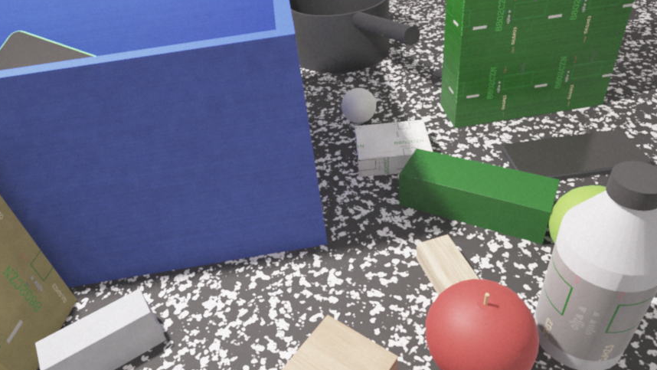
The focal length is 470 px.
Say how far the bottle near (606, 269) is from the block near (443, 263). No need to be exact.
0.15 meters

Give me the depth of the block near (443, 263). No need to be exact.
0.41 meters

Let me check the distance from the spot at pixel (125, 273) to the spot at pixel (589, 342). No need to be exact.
0.41 meters

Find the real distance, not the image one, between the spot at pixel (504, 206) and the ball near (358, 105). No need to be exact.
0.24 meters

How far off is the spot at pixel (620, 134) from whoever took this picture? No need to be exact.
0.55 meters

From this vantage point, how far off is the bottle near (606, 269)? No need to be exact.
0.28 meters

